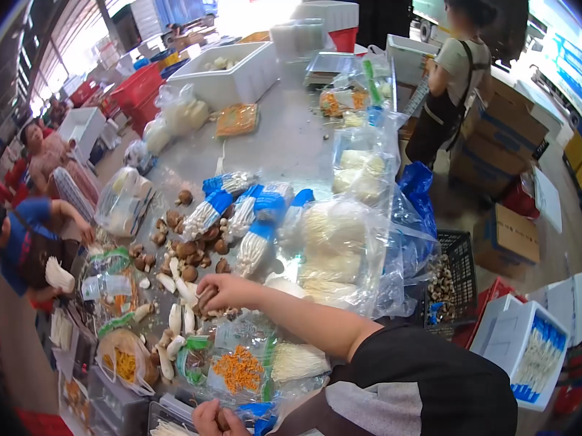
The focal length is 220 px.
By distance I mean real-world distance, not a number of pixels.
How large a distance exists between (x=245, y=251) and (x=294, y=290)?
161mm

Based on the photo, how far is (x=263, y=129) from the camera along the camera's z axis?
947mm

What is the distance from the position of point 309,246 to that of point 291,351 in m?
0.25

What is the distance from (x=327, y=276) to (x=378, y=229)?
0.514 feet

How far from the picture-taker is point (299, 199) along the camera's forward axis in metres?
0.63

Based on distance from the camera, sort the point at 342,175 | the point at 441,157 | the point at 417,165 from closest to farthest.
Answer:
the point at 342,175 < the point at 417,165 < the point at 441,157

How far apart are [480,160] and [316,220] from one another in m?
1.50

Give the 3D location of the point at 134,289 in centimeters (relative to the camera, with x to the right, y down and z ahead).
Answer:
(-54.1, 24.6, 60.1)

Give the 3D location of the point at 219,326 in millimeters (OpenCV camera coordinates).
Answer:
(-186, 283, 512)

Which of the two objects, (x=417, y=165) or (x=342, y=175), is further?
(x=417, y=165)

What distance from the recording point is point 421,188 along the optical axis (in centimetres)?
73.9

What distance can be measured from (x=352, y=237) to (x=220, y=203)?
38.9cm

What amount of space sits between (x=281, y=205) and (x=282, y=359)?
1.301ft

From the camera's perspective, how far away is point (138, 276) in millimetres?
656

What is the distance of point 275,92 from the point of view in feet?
3.62

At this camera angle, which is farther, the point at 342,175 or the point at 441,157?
the point at 441,157

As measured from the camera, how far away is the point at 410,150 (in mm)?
1195

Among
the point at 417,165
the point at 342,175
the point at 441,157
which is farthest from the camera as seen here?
the point at 441,157

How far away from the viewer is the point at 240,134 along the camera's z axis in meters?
0.90

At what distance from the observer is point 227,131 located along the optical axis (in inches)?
35.39

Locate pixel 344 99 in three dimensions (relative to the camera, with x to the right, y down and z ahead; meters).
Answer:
(0.223, -0.496, 0.825)

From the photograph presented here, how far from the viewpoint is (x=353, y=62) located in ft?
3.17
